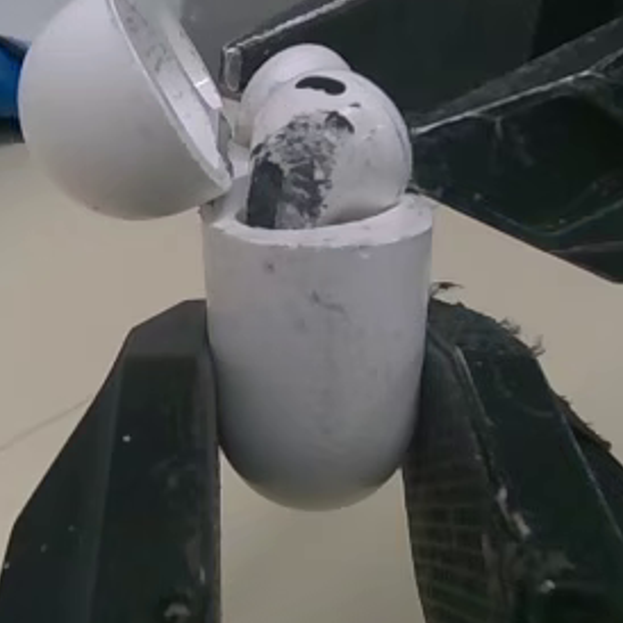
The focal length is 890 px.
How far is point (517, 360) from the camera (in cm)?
7.5
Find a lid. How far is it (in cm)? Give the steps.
Position in the image: (123, 121)
Edge pixels: (66, 6), (170, 213)
Size in the image = sqrt((170 - 66)^2 + (213 - 6)^2) = 232 px
Real size ≈ 2.0 cm
Depth = focal length * real size / size in the image = 890 * 2.0 / 232 = 7.7 cm
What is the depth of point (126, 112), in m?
0.07
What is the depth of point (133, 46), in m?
0.07
